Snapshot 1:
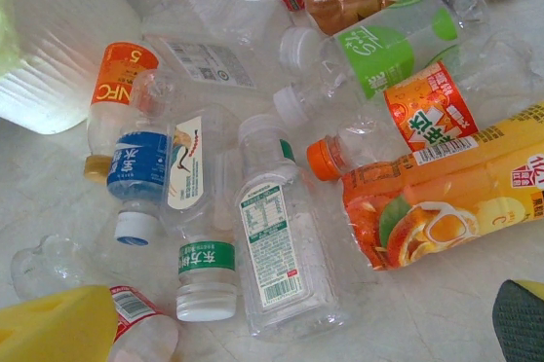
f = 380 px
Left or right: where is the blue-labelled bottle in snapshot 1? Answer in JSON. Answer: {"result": "left"}
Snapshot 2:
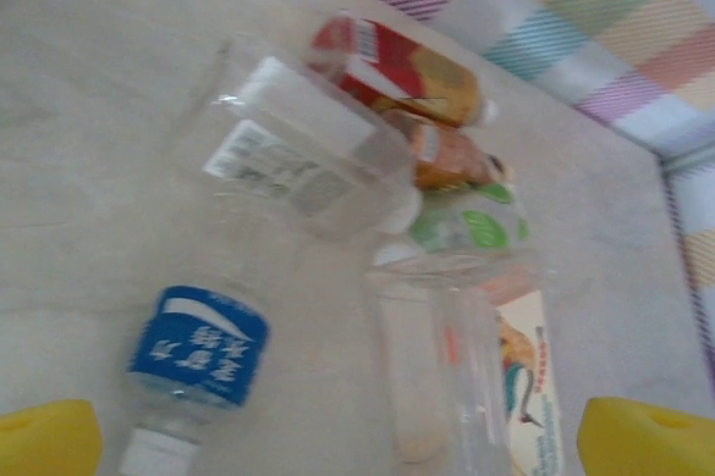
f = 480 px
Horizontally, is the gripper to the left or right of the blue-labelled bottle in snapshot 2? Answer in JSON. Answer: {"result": "right"}
